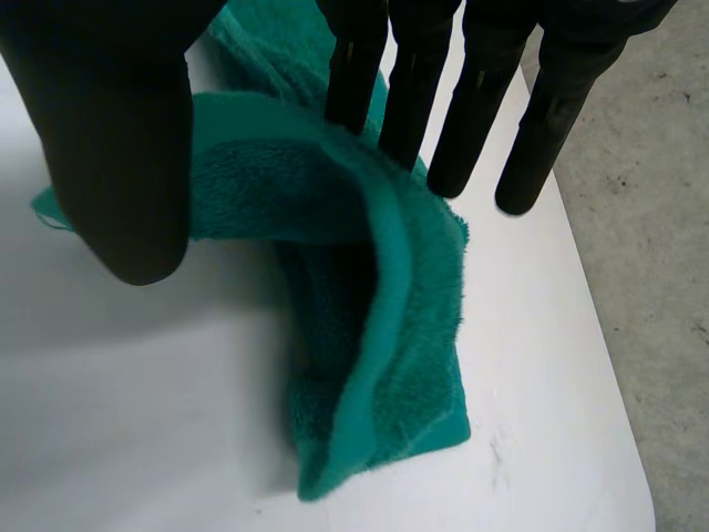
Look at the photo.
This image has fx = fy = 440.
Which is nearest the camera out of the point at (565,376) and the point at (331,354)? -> The point at (331,354).
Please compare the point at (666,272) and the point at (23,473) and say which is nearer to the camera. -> The point at (23,473).
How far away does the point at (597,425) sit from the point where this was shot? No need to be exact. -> 0.48m.
